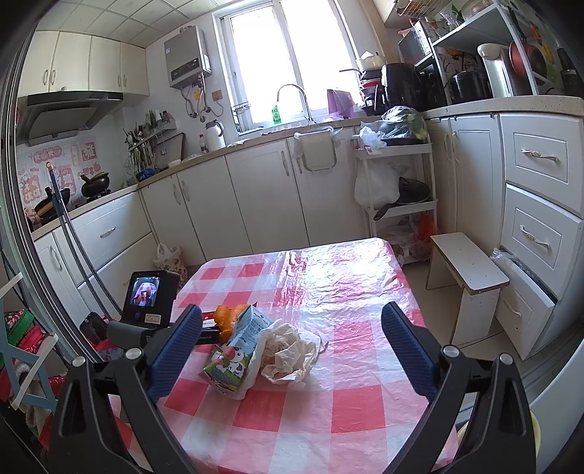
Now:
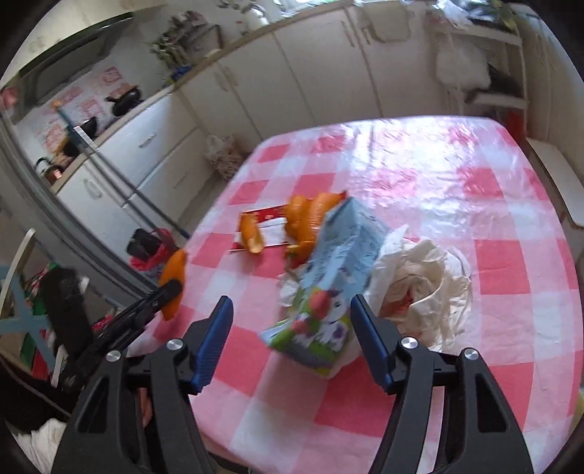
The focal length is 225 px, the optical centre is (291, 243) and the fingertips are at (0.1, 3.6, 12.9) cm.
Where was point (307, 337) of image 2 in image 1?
[223, 367]
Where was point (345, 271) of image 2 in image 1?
[242, 339]
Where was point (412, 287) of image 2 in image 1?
[280, 348]
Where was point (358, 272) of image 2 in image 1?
[250, 341]
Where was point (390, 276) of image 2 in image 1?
[264, 341]
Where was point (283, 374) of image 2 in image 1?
[213, 401]
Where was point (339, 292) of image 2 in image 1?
[239, 348]
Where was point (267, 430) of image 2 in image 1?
[205, 433]
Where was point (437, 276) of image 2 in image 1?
[293, 341]
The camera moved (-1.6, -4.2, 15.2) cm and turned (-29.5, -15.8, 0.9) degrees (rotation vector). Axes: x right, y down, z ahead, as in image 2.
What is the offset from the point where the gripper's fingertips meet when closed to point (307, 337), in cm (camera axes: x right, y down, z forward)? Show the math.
Same point in image 1: (223, 367)
Lens distortion: too large to triangulate
Depth ≈ 11.8 cm
Right of the camera ≈ 0.9 cm
Down from the camera ≈ 5.3 cm
Offset = (right, down, depth) - fingertips = (0.9, 5.3, 11.8) - (0.1, 3.6, 12.9) = (0.8, 1.7, -1.1) cm
Between the fingers? maybe
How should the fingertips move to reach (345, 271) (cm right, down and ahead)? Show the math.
Same point in image 1: (242, 339)
Lens distortion: too large to triangulate
Depth ≈ 13.5 cm
Right of the camera = (x - centre x) × depth / focal length = (345 - 291) × 13.5 / 225 = 3.2 cm
Down from the camera = (y - centre y) × depth / focal length = (271 - 243) × 13.5 / 225 = 1.7 cm
Offset = (right, down, depth) - fingertips = (3.2, 1.7, 13.5) - (0.1, 3.6, 12.9) = (3.1, -1.9, 0.6) cm
Between the fingers? maybe
